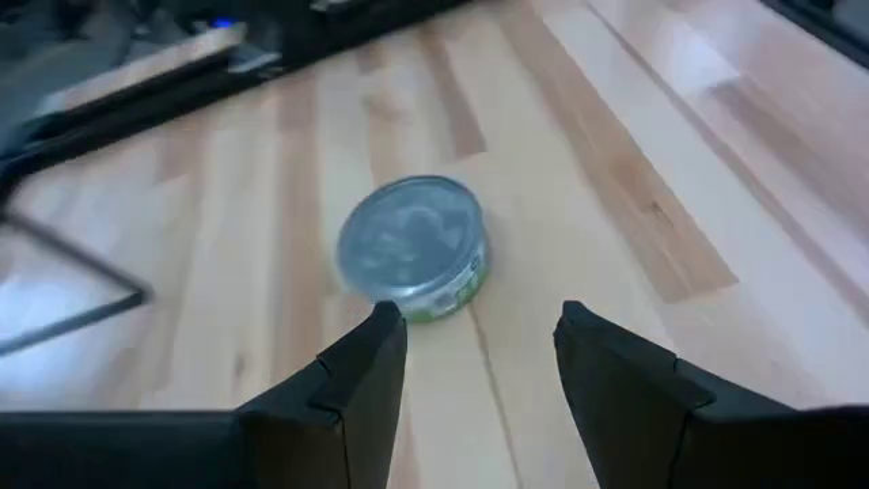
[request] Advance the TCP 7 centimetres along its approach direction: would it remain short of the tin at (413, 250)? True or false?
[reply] True.
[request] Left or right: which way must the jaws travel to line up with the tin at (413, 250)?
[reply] Left.
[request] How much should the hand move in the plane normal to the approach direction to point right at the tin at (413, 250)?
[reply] 2.4 centimetres to the left and 2.7 centimetres down.
